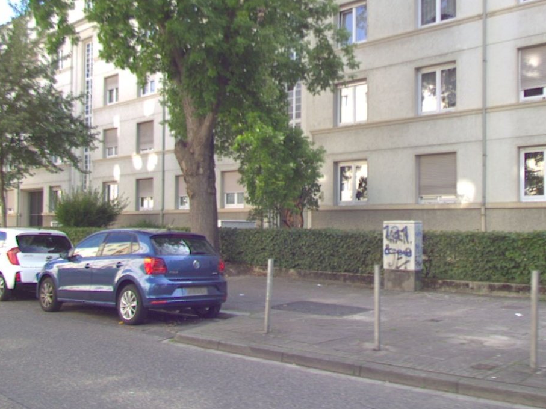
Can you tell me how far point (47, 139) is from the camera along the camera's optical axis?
78.3 ft

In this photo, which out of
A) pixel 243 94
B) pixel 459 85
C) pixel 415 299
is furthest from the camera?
pixel 459 85

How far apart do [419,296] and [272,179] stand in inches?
212

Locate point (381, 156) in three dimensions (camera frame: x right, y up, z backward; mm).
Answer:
(3955, 1721, -21651)

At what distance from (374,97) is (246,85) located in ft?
26.7

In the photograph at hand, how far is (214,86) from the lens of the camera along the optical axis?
13805 millimetres

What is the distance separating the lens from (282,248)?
49.1 ft

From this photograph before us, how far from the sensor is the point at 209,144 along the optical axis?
15377 millimetres

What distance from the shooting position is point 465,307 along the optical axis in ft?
31.8

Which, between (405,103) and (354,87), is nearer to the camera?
(405,103)

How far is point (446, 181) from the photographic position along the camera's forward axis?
19957 mm

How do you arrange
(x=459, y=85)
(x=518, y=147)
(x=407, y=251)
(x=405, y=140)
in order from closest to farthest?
(x=407, y=251) < (x=518, y=147) < (x=459, y=85) < (x=405, y=140)

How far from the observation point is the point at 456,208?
63.5 ft

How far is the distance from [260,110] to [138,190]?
64.8 feet

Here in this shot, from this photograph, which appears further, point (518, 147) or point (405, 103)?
point (405, 103)

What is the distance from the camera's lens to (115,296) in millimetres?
9262

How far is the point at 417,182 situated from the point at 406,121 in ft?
6.99

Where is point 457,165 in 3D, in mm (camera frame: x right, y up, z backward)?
(6119, 1277, -19556)

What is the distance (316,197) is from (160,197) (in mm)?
10765

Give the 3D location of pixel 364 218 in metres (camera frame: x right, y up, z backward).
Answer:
(3.42, -0.50, -22.12)

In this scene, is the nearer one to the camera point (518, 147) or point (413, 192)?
point (518, 147)

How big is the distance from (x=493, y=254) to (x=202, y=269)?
5.50 m

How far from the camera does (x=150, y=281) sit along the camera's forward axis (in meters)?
8.84
